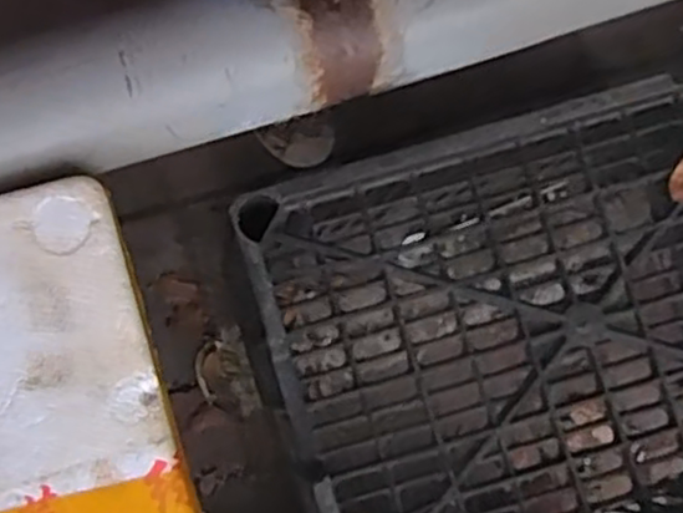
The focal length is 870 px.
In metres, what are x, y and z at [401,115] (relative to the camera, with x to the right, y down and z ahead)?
(0.062, -0.157, 0.999)

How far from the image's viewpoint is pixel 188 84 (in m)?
0.609

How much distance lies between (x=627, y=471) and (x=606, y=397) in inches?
2.35

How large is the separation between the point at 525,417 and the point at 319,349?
6.64 inches

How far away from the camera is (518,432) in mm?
704

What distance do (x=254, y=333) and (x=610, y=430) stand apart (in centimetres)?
38.9

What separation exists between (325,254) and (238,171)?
0.307 metres

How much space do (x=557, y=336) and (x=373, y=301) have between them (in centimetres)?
14.6

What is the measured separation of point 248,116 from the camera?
64.0 centimetres

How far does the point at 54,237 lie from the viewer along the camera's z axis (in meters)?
0.575

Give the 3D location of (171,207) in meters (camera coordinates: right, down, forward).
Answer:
(-0.193, -0.055, 0.965)

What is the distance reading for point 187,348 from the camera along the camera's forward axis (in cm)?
95.4

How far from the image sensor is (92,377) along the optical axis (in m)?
0.570

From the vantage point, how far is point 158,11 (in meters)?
0.601

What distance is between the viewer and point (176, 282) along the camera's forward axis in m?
0.960

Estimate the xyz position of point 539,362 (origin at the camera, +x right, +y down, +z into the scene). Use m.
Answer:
(0.151, 0.084, 0.713)

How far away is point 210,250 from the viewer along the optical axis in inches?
38.20
